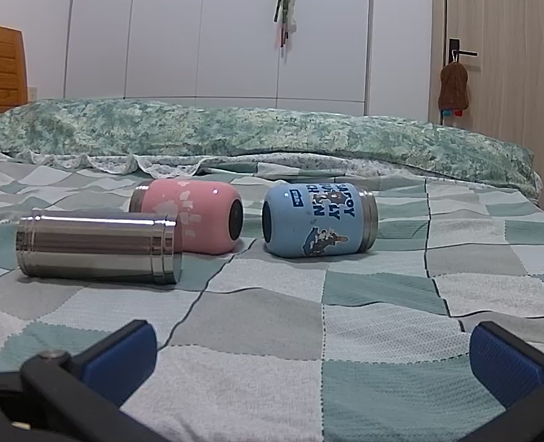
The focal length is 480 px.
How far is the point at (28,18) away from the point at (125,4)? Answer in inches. 21.9 inches
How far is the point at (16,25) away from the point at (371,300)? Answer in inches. 96.0 inches
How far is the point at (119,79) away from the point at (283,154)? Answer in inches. 68.1 inches
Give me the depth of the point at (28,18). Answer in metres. 2.146 metres
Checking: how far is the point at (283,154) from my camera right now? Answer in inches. 44.1 inches
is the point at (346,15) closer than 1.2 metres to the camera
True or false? false
